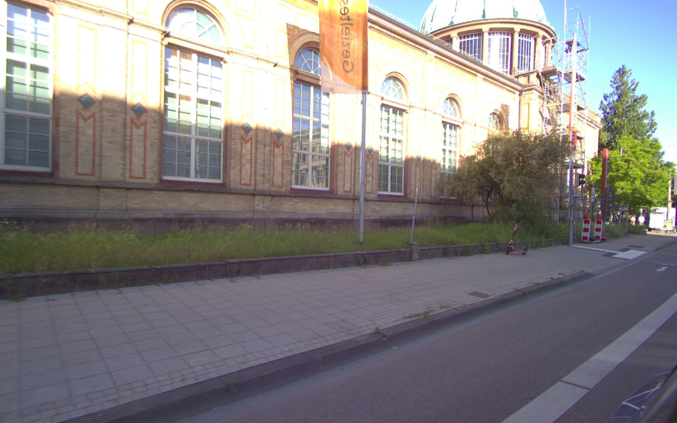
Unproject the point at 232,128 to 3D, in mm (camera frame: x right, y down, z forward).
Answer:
(-3709, -2782, 13318)

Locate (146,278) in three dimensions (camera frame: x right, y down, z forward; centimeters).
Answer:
(-313, 105, 618)

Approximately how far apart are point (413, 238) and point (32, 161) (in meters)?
10.5

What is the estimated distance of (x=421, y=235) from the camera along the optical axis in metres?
11.4

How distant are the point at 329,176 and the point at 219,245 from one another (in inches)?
367

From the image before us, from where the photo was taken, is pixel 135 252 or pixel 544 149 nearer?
pixel 135 252

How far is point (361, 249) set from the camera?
9612 mm

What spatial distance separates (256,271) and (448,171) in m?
17.2

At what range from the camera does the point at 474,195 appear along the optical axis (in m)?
21.2

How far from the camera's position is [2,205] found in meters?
9.30

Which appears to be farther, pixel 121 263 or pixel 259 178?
pixel 259 178

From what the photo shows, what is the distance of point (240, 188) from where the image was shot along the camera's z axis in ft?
44.4

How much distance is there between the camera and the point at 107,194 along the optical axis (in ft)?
35.2

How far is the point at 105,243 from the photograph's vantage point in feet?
20.2

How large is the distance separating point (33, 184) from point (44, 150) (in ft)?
3.33

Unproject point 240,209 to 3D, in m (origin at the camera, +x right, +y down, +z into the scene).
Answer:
(-3.47, -0.05, 13.50)

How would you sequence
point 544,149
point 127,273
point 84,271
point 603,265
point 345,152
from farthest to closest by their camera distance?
point 544,149
point 345,152
point 603,265
point 127,273
point 84,271

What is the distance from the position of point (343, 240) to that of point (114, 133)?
284 inches

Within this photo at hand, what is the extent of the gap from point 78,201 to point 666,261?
18716mm

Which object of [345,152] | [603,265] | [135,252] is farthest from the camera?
[345,152]

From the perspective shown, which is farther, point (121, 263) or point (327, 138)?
point (327, 138)

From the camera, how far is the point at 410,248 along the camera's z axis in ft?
34.6

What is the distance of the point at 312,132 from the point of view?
1598cm
